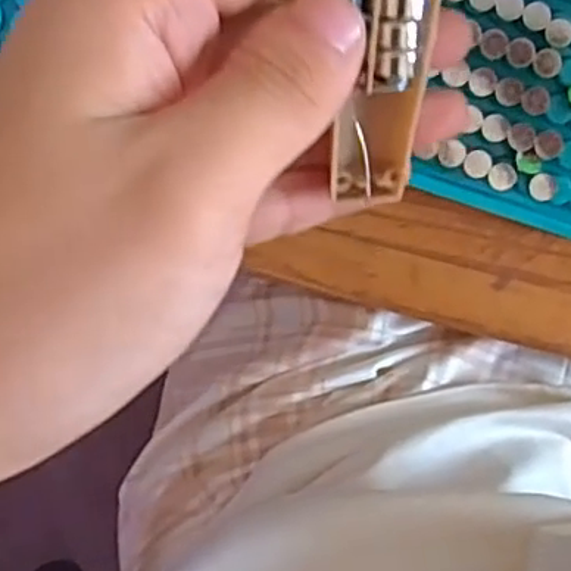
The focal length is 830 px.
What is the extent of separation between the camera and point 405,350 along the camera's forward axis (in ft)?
1.27

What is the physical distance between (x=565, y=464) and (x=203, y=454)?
0.513ft

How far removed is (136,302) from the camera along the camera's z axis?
0.12m

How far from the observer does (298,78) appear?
132 millimetres

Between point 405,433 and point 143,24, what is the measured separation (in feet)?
0.87

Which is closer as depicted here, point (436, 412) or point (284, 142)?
point (284, 142)

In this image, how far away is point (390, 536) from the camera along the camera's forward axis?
30.5 cm

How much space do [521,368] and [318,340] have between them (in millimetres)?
94

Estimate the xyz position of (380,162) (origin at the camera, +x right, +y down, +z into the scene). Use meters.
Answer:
(0.019, -0.025, 0.167)

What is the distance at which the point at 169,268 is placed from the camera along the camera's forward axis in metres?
0.12

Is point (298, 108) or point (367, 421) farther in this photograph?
point (367, 421)

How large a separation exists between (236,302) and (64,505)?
0.17 m

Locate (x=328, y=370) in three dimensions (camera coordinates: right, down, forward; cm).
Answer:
(2.0, 3.8, 38.5)

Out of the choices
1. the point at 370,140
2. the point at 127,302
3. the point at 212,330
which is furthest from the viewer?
the point at 212,330

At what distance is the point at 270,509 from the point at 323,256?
0.349 feet

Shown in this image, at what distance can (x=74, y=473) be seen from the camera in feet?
1.61

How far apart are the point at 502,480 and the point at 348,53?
0.828 feet

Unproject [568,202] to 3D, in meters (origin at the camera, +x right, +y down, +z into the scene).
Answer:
(0.118, -0.035, 0.342)

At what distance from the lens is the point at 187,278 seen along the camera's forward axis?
0.12 meters

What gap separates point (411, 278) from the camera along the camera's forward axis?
361 mm

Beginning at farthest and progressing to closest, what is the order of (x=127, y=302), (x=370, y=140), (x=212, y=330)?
1. (x=212, y=330)
2. (x=370, y=140)
3. (x=127, y=302)

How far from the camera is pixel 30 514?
19.75 inches
